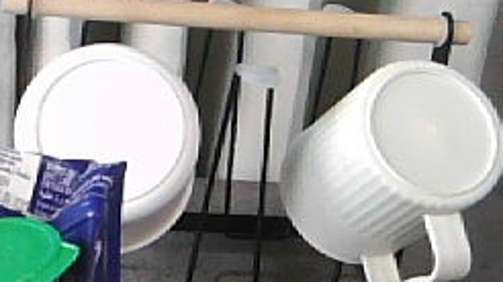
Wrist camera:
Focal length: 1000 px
For a two-finger grasp, how wide is the cup at <393, 166>? Tell me briefly.
=> The estimated width of the cup at <393, 166> is 113 millimetres.
From this vantage point, how far off is the cup at <393, 166>? Tell me briefly.
=> The range from the camera to the cup at <393, 166> is 455 millimetres.
